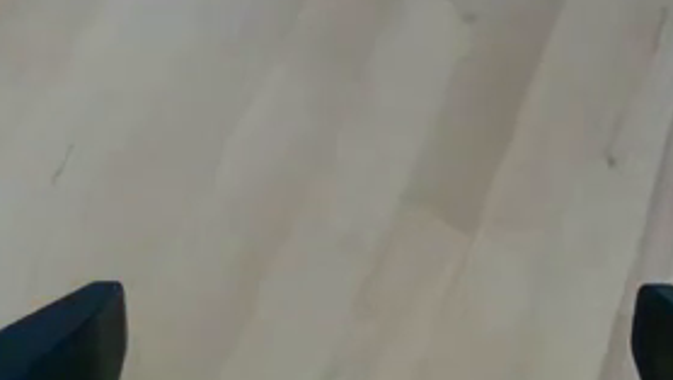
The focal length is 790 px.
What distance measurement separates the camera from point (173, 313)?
374 millimetres

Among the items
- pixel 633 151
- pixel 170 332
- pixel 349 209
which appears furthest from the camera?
pixel 633 151

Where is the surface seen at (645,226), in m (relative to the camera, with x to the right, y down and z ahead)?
(0.181, 0.021, 0.468)

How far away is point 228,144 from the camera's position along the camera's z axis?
406 mm

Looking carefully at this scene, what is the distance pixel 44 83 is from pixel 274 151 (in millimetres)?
121

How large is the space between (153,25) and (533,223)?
23.6 centimetres

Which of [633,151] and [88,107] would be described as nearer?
[88,107]

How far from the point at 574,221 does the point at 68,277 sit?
278 millimetres

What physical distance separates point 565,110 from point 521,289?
116mm

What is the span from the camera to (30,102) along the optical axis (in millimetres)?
382

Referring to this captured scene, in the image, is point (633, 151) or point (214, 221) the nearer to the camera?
point (214, 221)

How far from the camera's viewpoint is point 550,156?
46.2 cm

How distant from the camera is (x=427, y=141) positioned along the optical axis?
17.34 inches

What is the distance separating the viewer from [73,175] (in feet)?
1.240

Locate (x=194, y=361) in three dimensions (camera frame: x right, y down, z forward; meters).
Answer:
(-0.068, 0.082, 0.371)

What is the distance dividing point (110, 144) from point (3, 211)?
0.060 m

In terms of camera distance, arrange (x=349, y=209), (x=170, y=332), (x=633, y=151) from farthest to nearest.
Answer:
(x=633, y=151) > (x=349, y=209) > (x=170, y=332)

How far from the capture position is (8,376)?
74 mm

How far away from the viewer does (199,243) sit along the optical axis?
1.270ft

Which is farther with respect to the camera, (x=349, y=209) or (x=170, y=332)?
(x=349, y=209)

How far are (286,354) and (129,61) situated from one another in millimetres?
170

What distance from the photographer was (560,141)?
0.466 metres

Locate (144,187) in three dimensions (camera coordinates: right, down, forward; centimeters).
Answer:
(-9.6, -0.1, 38.7)
